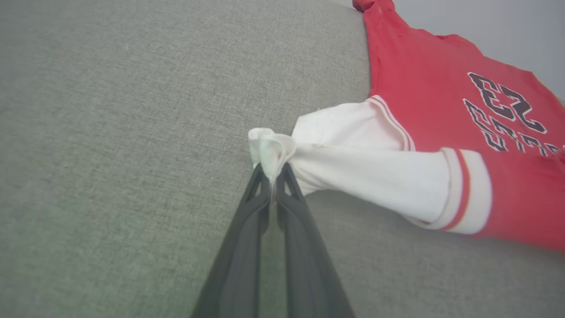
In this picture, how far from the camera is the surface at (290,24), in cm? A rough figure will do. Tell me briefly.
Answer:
From the viewpoint of this photo, the surface at (290,24) is 23 cm away.
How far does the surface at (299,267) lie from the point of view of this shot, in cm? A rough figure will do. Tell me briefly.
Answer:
The camera is separated from the surface at (299,267) by 6 cm.
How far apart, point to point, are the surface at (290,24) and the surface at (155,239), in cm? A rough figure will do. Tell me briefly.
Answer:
The straight-line distance between the surface at (290,24) and the surface at (155,239) is 23 cm.
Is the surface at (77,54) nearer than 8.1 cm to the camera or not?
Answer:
no
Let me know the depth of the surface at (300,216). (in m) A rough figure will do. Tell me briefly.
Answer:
The camera is separated from the surface at (300,216) by 0.07 m.
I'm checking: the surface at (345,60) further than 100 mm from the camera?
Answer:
yes
